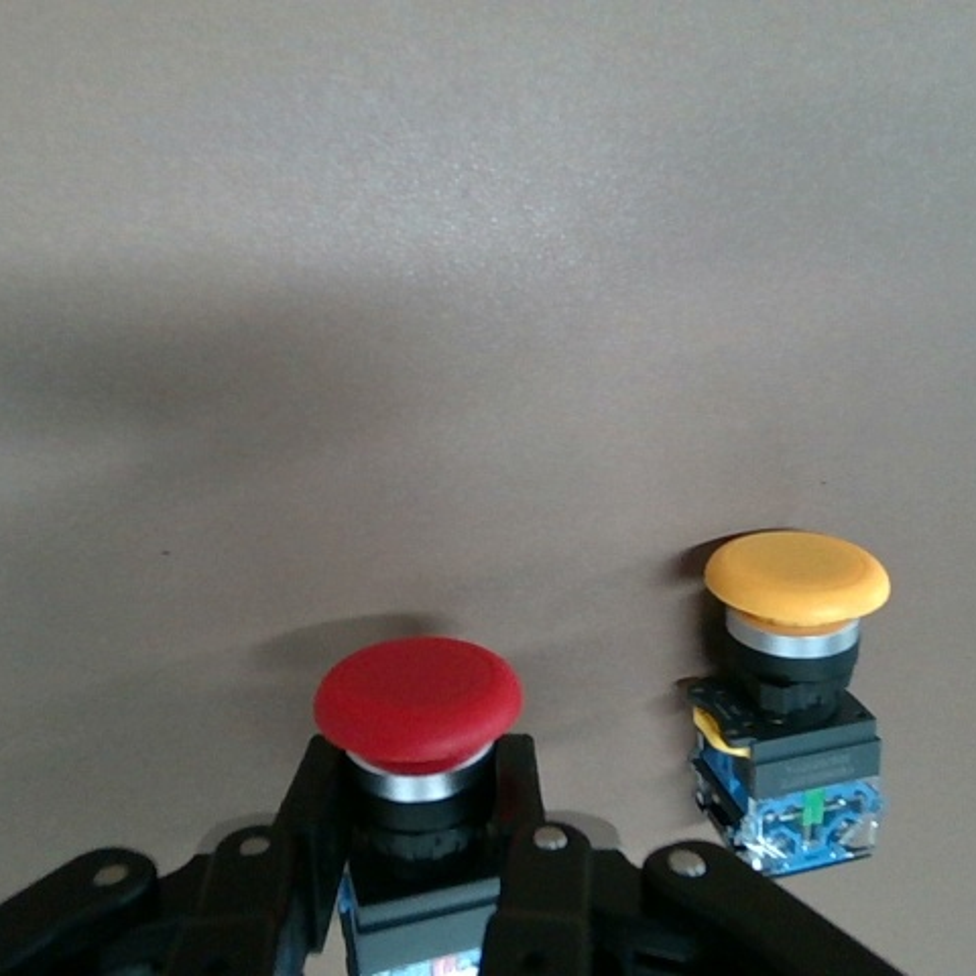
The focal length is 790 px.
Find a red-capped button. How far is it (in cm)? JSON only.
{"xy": [415, 706], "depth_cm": 14.1}
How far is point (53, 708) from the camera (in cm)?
17.2
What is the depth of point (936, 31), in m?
0.173
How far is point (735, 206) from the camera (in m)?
0.174
